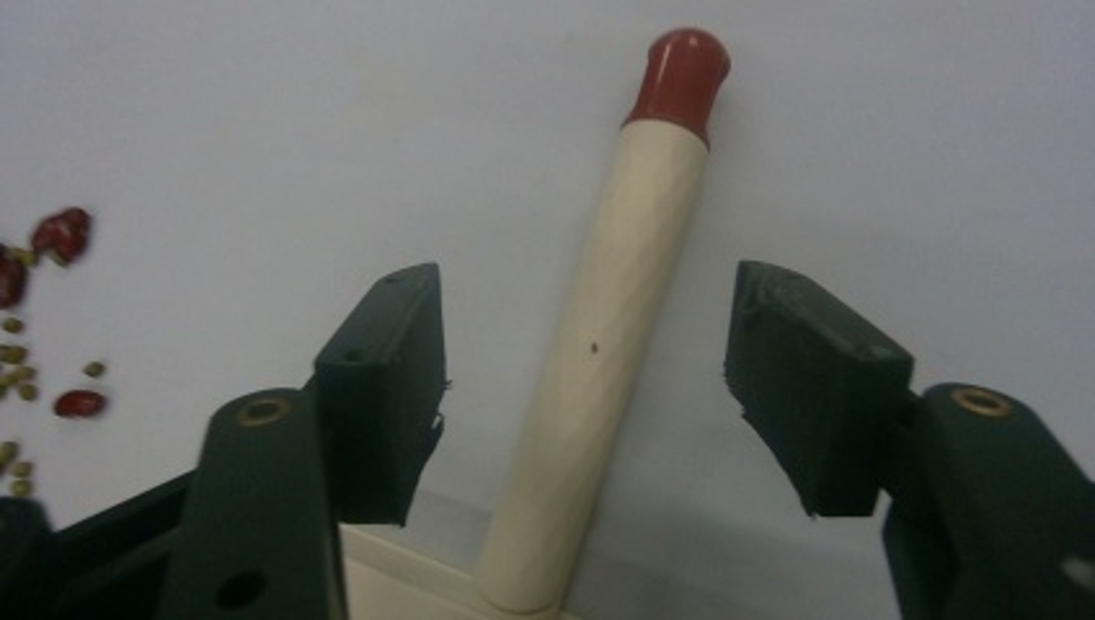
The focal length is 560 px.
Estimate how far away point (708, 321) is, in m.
0.143
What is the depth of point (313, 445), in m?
0.066
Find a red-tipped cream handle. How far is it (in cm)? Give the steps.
Position in the image: (641, 220)
Endpoints: (567, 309), (645, 335)
Apparent span = sqrt((645 - 567)^2 + (335 - 309)^2) = 82 px
Real span: about 1.9 cm
Distance = focal length * real span / apparent span = 560 * 1.9 / 82 = 13.0 cm
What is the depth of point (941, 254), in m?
0.140
